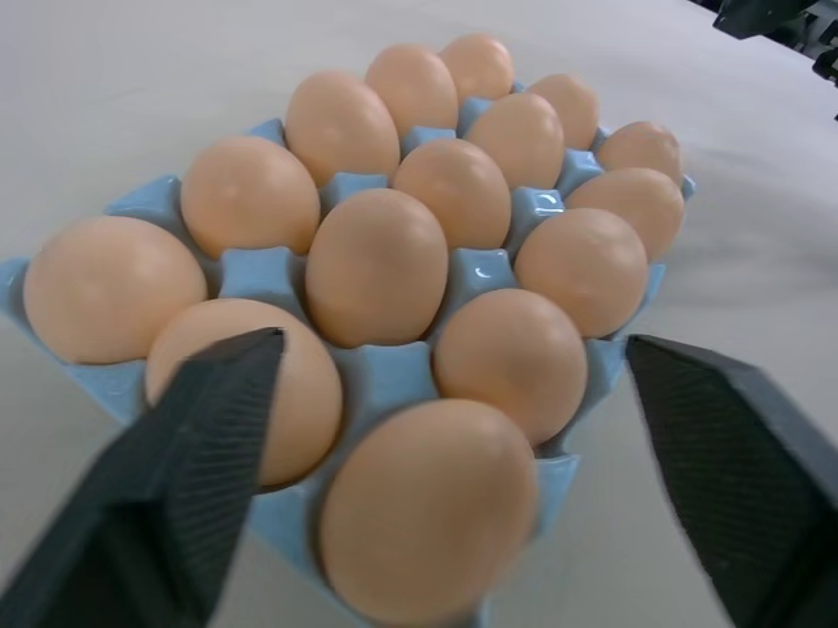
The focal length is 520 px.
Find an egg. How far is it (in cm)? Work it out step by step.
Location: (111, 278)
Endpoints: (46, 346), (167, 231)
Apparent span = sqrt((167 - 46)^2 + (346 - 231)^2) = 167 px
Physical span ≈ 3.6 cm
Depth = focal length * physical span / apparent span = 520 * 3.6 / 167 = 11.2 cm
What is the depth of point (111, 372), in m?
0.111
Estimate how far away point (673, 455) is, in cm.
8.4
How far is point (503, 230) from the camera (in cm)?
16.6
